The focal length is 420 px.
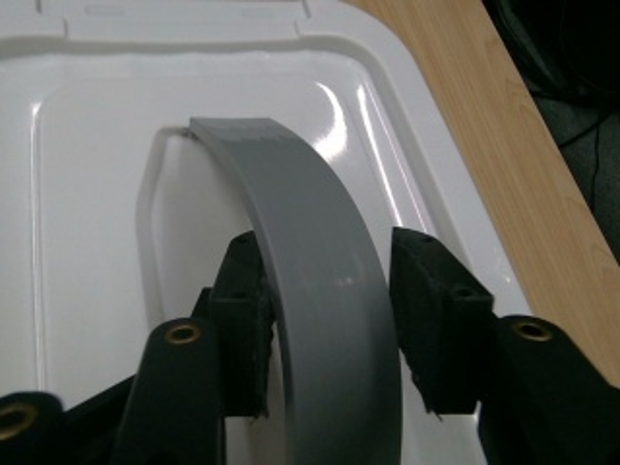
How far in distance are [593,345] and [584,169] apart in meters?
1.305

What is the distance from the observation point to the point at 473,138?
349 mm

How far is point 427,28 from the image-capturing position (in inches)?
15.26

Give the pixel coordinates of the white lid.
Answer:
(10, 241)

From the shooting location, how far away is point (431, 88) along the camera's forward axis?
14.11 inches

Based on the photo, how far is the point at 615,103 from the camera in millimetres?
1450

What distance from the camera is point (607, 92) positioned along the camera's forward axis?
1368mm

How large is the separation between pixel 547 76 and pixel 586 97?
0.154m

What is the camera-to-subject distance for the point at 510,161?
350 millimetres

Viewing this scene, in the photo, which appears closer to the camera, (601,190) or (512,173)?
(512,173)

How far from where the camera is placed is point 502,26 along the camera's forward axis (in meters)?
1.462

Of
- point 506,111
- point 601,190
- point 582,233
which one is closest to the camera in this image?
point 582,233

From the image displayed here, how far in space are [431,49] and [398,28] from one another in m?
0.035

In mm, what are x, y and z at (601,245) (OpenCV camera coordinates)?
(232, 10, 341)

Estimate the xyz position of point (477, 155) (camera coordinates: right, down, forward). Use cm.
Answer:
(13.4, -6.1, 34.2)

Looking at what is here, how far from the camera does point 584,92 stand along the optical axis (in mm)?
1449

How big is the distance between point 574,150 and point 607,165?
12.4 centimetres

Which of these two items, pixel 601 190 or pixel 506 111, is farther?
pixel 601 190
